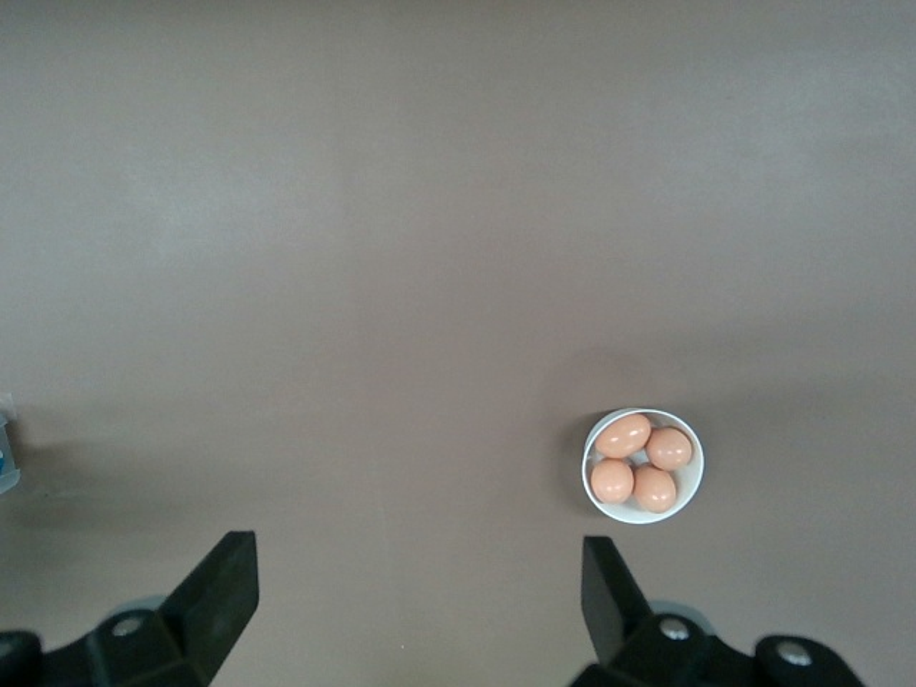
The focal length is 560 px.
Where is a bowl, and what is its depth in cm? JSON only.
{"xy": [689, 475], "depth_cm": 55.0}
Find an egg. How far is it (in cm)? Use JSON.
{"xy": [669, 450], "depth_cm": 53.7}
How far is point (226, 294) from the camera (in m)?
0.563
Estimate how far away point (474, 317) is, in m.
0.564
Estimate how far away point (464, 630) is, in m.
0.628
